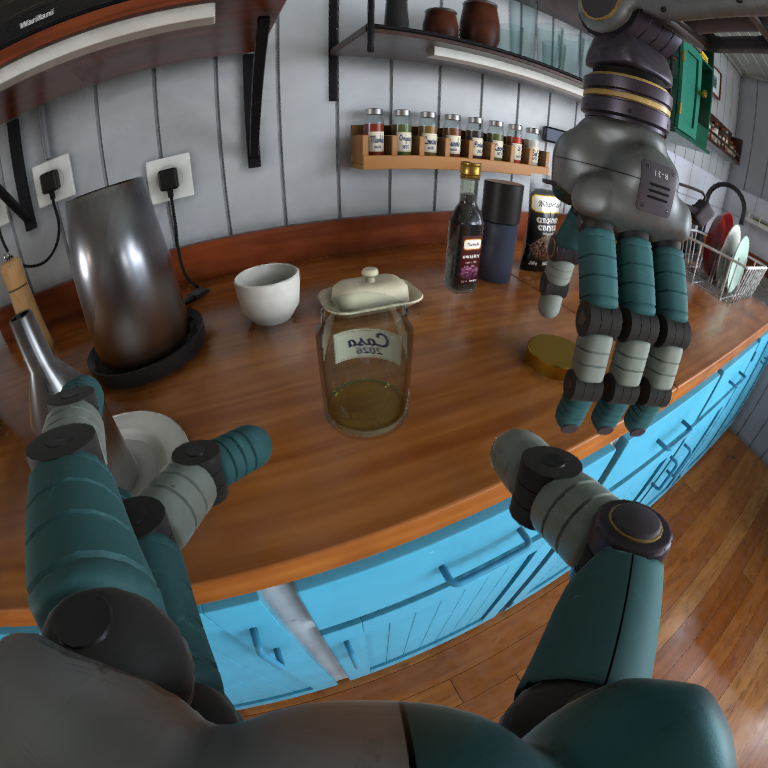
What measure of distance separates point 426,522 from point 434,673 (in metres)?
0.918

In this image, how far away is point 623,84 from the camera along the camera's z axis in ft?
0.584

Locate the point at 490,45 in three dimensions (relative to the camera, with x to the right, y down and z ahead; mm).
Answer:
(190, -605, 449)

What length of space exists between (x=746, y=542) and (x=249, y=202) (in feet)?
7.238

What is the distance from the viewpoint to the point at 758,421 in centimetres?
136.0

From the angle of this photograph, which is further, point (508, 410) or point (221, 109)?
point (221, 109)

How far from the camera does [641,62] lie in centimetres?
16.0

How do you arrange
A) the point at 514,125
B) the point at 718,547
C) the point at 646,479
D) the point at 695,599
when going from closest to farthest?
the point at 514,125, the point at 646,479, the point at 695,599, the point at 718,547

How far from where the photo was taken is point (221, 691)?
0.228ft

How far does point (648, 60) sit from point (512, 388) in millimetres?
355

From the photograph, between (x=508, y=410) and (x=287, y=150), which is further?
(x=287, y=150)

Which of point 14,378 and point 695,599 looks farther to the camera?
point 695,599

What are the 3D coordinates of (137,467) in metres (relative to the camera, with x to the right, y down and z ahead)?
(-0.222, 0.075, 0.278)

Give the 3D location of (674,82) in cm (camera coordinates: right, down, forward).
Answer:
(87.8, -91.2, 60.3)

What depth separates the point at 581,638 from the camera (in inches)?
2.79

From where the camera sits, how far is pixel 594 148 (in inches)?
8.80

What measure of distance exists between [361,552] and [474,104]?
0.874 m

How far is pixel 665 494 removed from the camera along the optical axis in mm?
1276

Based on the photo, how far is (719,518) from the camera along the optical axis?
1.125m

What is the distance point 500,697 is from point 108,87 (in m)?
1.663

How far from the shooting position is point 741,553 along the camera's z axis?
0.961 m

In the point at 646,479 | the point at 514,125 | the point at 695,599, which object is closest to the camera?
the point at 514,125

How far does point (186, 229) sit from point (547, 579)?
1288mm
